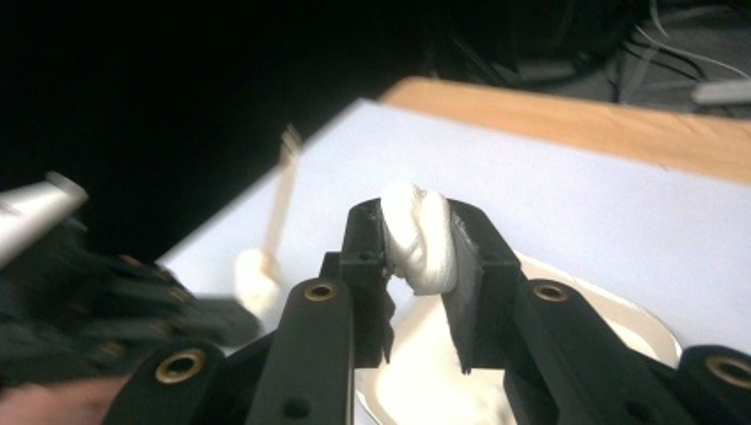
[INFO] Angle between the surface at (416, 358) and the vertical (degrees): 88°
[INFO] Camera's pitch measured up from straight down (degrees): 50°
